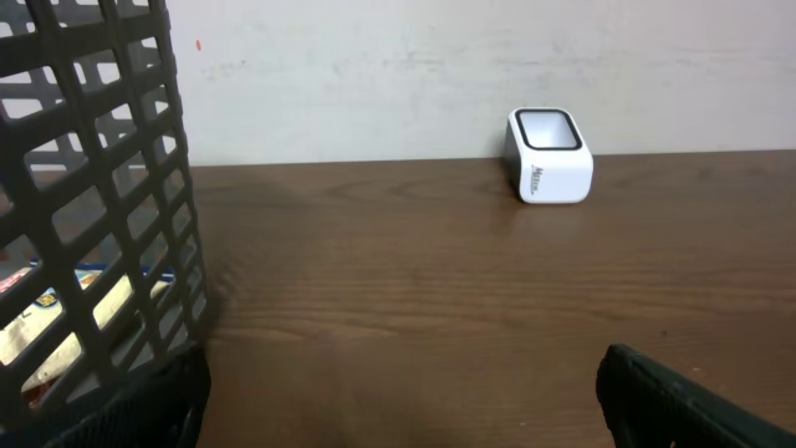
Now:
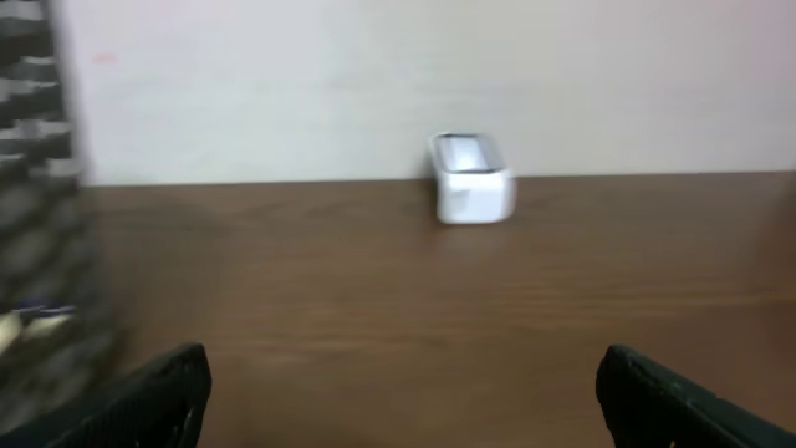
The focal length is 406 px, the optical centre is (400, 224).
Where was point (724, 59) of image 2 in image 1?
out of view
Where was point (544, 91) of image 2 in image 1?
[633, 61]
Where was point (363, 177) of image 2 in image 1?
[436, 156]
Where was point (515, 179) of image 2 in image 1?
[593, 157]
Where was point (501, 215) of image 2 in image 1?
[578, 195]
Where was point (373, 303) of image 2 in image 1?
[449, 281]
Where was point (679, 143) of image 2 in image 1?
out of view
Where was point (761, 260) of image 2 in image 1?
out of view
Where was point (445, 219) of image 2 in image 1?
[522, 199]
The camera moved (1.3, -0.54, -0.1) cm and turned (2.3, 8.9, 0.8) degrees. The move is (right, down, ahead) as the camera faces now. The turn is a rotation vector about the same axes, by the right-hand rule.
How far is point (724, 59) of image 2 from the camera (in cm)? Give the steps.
In image 1: out of view, so can't triangulate
Estimated depth ≈ 67.0 cm
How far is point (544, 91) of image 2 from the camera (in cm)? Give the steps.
In image 1: (633, 61)
Lens distortion: small
Without the rotation = (633, 61) rotated by (-2.3, -8.9, -0.8) degrees = (551, 88)
Disparity in x = 551 - 544 = 7 px, too small to triangulate
Estimated depth ≈ 62.2 cm
